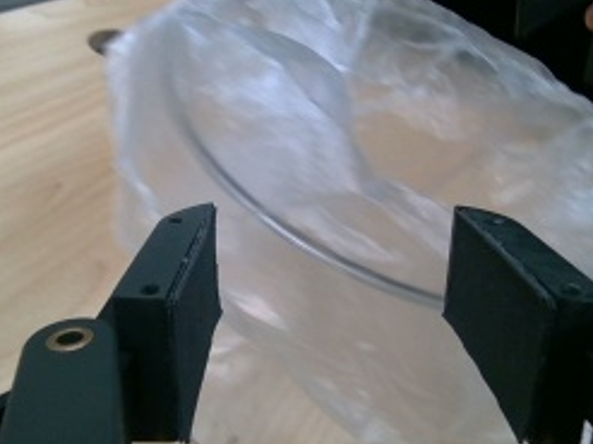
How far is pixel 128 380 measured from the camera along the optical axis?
7.0 cm

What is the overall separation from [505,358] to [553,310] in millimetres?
15

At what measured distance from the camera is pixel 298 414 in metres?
0.255

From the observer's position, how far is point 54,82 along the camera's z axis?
379mm

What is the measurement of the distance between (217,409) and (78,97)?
0.252 m

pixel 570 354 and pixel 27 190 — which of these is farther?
pixel 27 190

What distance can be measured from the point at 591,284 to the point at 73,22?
473 mm

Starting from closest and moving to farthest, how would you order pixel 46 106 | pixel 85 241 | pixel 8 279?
pixel 8 279, pixel 85 241, pixel 46 106

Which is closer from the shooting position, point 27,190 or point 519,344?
point 519,344

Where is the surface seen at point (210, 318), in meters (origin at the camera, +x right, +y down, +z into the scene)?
(-0.016, 0.017, 0.093)

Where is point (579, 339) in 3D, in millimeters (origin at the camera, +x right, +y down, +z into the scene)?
(38, 16, 70)

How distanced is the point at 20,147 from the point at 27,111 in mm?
39

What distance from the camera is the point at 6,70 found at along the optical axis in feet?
1.225

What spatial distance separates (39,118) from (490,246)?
34.2 centimetres

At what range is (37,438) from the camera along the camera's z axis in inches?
1.97

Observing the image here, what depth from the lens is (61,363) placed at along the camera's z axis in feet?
0.199

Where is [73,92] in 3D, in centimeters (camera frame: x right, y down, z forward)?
(-16.4, -9.5, 37.8)

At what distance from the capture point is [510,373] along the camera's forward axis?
7.9 cm

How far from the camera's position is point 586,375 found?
0.071m

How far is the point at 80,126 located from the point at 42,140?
2.9 cm

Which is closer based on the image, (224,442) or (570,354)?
(570,354)

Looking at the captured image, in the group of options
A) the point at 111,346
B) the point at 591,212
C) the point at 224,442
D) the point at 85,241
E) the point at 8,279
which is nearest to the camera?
the point at 111,346

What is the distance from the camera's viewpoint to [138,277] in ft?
0.243
